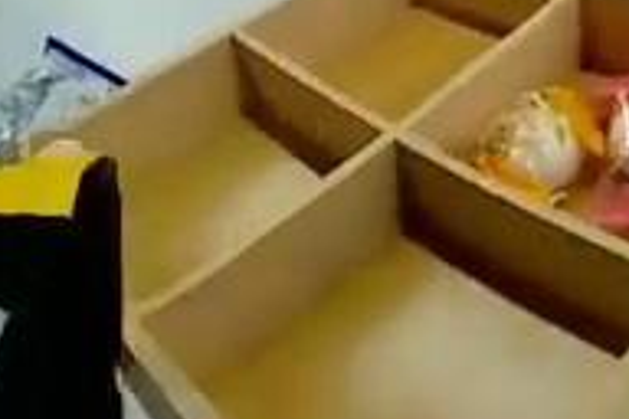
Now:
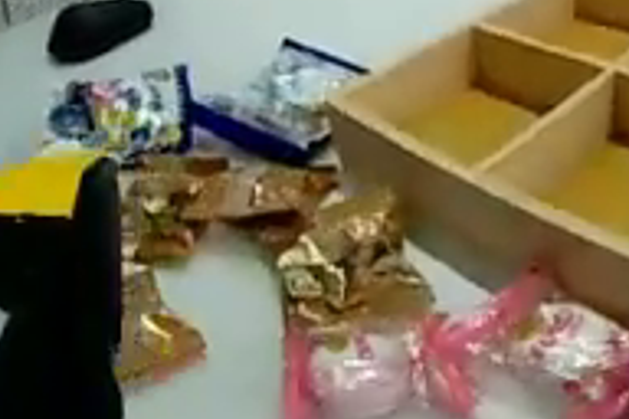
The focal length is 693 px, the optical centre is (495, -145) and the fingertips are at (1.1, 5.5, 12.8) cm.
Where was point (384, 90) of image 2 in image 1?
[112, 127]
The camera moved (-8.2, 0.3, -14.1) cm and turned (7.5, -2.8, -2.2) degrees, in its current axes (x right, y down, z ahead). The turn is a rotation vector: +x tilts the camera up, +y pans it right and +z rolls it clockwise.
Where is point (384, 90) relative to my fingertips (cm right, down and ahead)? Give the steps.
Match in image 1: (112, 127)
Lens distortion: too large to triangulate
Depth by eye: about 34.6 cm
Right of the camera: about -5.8 cm
Down from the camera: about 12.3 cm
From the fingertips = (right, down, depth) - fingertips = (-5.8, 12.3, 34.6) - (1.1, 5.5, 12.8) = (-6.9, 6.8, 21.8) cm
Is that point where the fingertips would close? no
